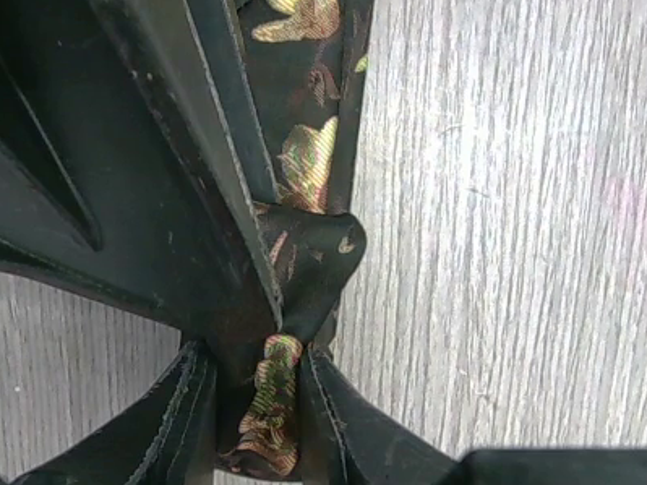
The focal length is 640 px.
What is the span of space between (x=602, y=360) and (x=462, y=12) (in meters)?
0.10

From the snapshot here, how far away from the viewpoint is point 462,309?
6.99 inches

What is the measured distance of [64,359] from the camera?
0.564 feet

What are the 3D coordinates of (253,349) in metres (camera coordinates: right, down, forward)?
(-0.015, 0.022, 0.132)

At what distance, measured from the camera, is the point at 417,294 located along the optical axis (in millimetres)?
176

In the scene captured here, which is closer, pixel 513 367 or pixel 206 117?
pixel 206 117

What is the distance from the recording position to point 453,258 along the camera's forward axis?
17.5cm

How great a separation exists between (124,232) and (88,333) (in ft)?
0.29

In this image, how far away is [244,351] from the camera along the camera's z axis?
0.428ft

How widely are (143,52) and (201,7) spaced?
0.192 ft

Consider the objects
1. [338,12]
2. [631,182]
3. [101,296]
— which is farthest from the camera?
[631,182]

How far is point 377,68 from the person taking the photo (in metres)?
0.17

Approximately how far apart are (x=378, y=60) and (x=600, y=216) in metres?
0.07

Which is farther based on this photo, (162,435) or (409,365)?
(409,365)

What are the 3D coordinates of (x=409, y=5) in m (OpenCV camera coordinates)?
(0.021, -0.058, 0.163)

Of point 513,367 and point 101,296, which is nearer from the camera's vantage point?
point 101,296

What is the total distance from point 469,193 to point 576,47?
0.144 feet

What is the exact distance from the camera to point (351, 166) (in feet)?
0.54

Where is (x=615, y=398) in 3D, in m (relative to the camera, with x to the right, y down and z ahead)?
(0.083, 0.045, 0.186)

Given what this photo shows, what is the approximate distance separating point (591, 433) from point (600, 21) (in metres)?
0.11

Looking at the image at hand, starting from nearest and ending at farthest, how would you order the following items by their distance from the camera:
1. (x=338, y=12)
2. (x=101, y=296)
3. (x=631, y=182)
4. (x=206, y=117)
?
1. (x=206, y=117)
2. (x=101, y=296)
3. (x=338, y=12)
4. (x=631, y=182)

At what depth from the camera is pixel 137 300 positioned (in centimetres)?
10.4

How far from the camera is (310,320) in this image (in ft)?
0.48
